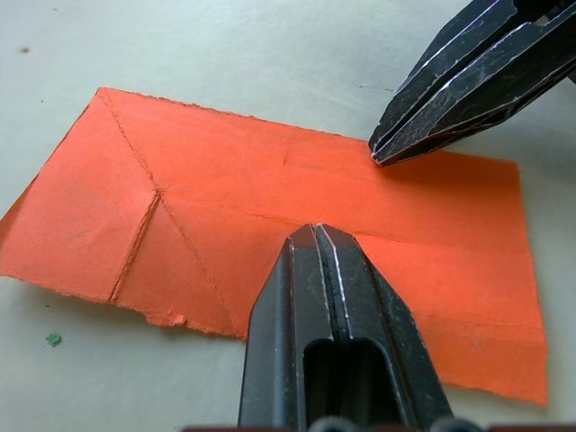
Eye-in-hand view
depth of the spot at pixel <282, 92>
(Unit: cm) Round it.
about 13 cm
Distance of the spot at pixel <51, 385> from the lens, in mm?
about 83 mm
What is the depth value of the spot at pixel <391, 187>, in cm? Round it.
about 11 cm
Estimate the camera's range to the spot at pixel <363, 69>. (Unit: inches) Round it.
about 6 in
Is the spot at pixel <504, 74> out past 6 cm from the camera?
yes
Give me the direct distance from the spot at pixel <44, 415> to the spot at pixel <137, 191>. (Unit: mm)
about 58 mm
